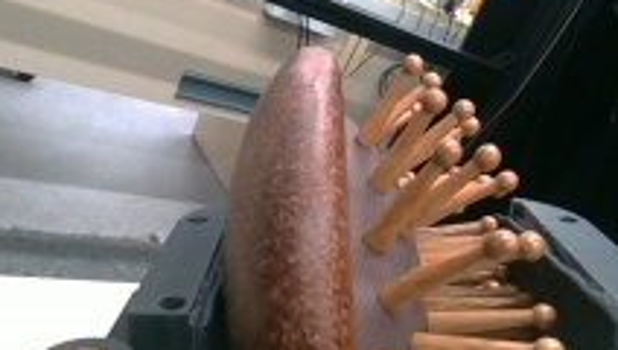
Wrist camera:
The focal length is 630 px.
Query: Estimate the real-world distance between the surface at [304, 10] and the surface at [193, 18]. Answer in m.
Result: roughly 0.338 meters
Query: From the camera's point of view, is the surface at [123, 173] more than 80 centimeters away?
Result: yes
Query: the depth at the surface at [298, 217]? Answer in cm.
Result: That's 7.8 centimeters.
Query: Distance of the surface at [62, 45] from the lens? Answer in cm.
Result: Close to 124.8 centimeters.
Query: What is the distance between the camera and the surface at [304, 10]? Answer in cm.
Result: Depth: 107.2 centimeters.
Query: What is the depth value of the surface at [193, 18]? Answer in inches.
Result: About 51.8 inches.
